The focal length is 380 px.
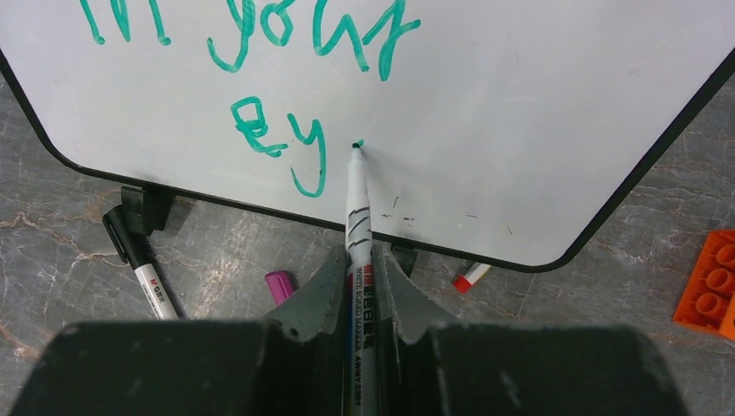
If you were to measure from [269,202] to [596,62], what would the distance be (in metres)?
0.167

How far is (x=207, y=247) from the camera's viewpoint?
0.768 ft

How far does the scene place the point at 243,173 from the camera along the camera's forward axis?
7.91 inches

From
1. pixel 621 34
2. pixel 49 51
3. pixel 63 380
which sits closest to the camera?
pixel 63 380

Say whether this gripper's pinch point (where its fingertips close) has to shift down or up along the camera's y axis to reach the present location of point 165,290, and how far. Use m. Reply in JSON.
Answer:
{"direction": "down", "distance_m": 0.033}

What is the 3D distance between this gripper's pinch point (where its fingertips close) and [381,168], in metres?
0.053

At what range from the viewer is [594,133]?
15.6 cm

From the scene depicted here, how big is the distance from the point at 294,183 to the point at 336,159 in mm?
30

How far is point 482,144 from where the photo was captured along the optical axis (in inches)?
6.62

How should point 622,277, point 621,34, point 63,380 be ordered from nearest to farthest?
point 63,380, point 621,34, point 622,277

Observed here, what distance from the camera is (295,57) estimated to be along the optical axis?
154mm

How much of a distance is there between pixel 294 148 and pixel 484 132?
0.090m

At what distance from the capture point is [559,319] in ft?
0.752

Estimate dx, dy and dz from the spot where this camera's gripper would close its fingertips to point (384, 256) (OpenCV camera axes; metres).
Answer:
(0.007, -0.002, -0.028)

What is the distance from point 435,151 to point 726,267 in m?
0.191

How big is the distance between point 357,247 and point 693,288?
0.748 ft

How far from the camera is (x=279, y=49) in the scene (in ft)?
0.502

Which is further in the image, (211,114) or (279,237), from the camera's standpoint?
(279,237)

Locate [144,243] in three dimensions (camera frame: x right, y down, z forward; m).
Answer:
(-0.138, 0.021, 0.232)

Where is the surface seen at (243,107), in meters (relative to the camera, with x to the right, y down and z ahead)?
(-0.056, -0.048, 0.173)

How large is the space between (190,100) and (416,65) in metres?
0.106

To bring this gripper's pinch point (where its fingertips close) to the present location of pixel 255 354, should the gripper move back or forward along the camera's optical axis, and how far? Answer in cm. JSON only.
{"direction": "back", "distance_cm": 11.8}

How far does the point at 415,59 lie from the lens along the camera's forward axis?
0.484 feet

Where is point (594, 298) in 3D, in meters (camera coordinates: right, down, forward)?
(0.142, 0.055, 0.231)

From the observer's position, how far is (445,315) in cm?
8.0

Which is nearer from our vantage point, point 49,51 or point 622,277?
point 49,51

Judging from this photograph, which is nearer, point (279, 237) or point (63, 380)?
point (63, 380)
